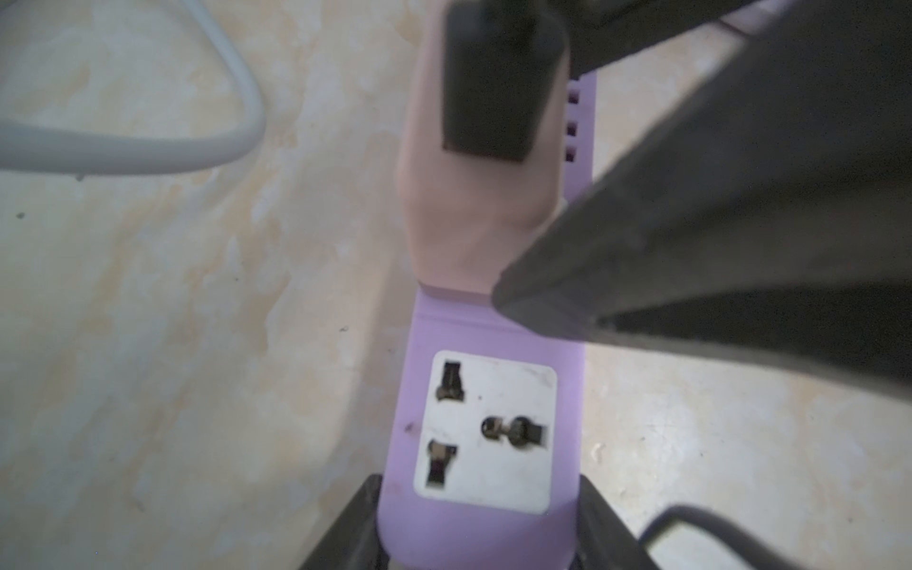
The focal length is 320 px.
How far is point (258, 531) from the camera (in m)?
0.092
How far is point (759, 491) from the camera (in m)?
0.103
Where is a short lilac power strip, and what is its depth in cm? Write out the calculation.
Pixel: (438, 535)
Opposite edges: (393, 426), (580, 457)
Apparent size = sqrt((580 - 393)**2 + (457 - 426)**2) = 190 px
Physical size ~ 4.4 cm
Depth = focal length * physical size / apparent size = 320 * 4.4 / 190 = 7.4 cm
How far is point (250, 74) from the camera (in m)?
0.131
